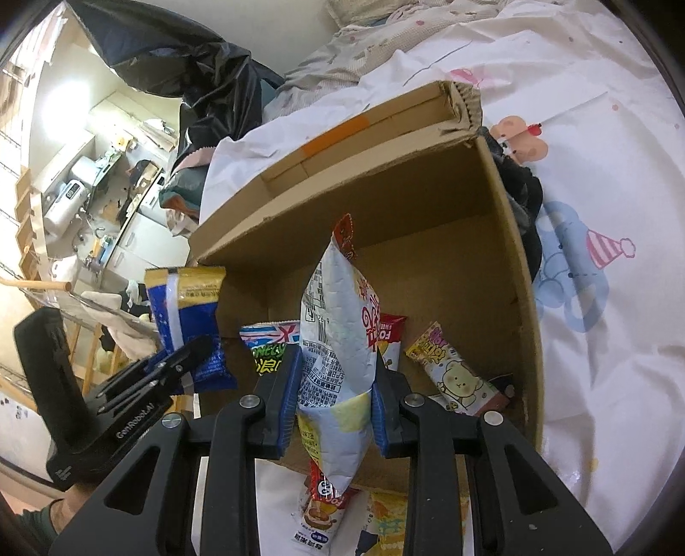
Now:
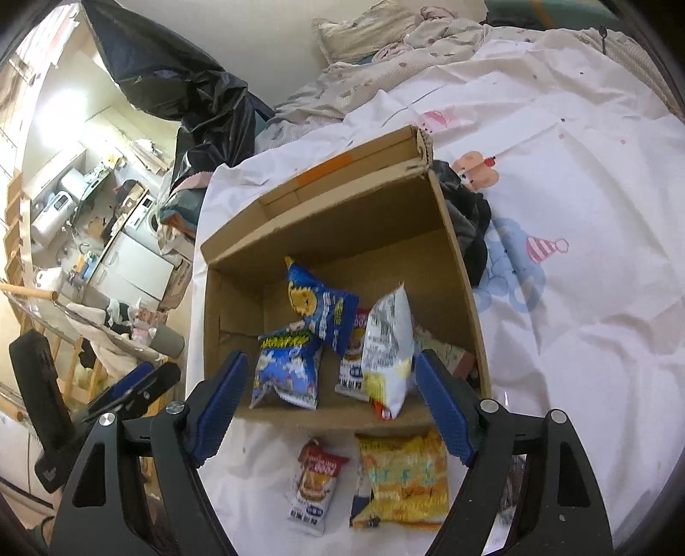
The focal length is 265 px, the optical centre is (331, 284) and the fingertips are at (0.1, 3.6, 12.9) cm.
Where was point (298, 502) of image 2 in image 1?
[303, 527]
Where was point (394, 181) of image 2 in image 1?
[428, 150]
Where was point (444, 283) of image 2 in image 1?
[487, 287]
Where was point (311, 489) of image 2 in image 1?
[316, 516]
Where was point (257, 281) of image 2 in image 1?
[261, 273]
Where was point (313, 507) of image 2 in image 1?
[318, 534]
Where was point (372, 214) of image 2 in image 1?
[395, 194]
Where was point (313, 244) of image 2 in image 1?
[324, 229]
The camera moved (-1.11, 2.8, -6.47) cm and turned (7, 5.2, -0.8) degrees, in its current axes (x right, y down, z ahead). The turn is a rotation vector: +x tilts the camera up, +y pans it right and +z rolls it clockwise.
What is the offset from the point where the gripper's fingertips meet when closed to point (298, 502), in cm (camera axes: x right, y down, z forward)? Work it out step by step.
Same point in image 1: (303, 527)
Lens distortion: too large to triangulate
Estimated depth ≈ 20.4 cm
Right of the camera ≈ -3.4 cm
Down from the camera ≈ 22.7 cm
Offset = (right, down, depth) - fingertips = (-3.4, 22.7, 20.4) - (0.1, 3.6, 12.9) = (-3.5, 19.1, 7.5) cm
Would the fingertips close on that exact spot? no
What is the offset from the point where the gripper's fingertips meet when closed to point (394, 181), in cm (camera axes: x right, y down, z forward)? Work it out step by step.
Same point in image 1: (428, 150)
Lens distortion: too large to triangulate
Estimated depth ≈ 20.0 cm
Right of the camera ≈ 5.2 cm
Down from the camera ≈ -8.4 cm
Offset = (right, down, depth) - fingertips = (5.2, -8.4, 20.0) - (0.1, 3.6, 12.9) = (5.1, -12.0, 7.1) cm
Would the fingertips close on that exact spot? no
